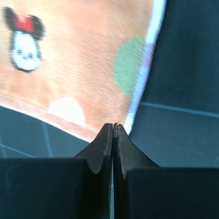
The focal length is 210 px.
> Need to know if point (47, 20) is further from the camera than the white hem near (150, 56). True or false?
true
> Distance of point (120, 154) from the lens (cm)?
Maybe 9.0 cm.
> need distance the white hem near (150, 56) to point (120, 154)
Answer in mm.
Around 90 mm.
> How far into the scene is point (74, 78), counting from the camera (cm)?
19.6 cm from the camera.
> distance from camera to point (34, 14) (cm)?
The camera is 18.5 cm from point (34, 14).
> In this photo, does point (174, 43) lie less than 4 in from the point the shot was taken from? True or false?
false
